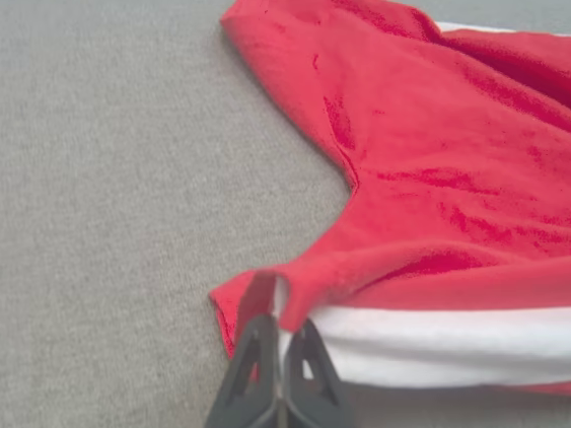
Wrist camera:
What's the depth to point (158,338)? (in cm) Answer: 19.8 cm
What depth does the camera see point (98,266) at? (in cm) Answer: 21.4 cm
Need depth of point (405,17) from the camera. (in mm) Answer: 336 mm
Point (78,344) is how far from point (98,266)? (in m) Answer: 0.036 m
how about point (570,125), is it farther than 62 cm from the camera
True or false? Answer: False
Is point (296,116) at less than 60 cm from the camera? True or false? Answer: True
